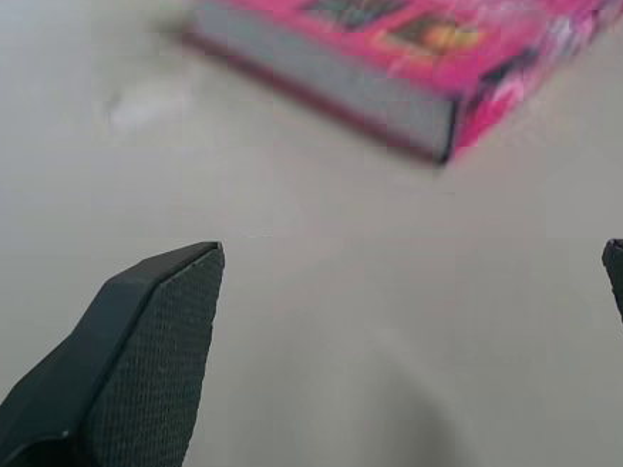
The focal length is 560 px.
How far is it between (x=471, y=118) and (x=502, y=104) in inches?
1.05

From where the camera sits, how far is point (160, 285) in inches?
3.12

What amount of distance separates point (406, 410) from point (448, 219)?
0.076 metres

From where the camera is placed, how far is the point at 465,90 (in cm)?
19.0

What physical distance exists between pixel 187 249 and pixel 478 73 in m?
0.142

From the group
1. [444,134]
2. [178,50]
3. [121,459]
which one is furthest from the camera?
[178,50]

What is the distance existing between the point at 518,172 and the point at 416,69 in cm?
5.5

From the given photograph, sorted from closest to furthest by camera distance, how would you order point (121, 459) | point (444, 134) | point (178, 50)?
point (121, 459), point (444, 134), point (178, 50)

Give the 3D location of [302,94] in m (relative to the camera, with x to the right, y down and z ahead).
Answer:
(-0.004, -0.062, 0.249)

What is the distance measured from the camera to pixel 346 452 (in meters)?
0.128

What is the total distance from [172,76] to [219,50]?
0.088 feet

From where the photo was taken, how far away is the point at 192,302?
89mm

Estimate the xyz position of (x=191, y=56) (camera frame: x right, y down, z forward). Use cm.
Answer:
(-5.9, -8.8, 28.2)

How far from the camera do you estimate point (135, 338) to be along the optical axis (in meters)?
0.069

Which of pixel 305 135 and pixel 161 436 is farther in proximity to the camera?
pixel 305 135

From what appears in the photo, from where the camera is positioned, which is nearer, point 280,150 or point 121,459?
point 121,459

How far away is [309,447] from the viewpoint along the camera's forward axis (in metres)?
0.129

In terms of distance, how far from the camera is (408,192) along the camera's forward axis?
200mm

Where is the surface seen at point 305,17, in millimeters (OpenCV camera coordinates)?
(-2, -90, 231)

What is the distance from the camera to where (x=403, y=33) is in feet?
0.722

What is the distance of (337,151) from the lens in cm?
21.9

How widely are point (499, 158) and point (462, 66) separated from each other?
0.039 m

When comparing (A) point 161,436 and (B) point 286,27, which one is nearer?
(A) point 161,436
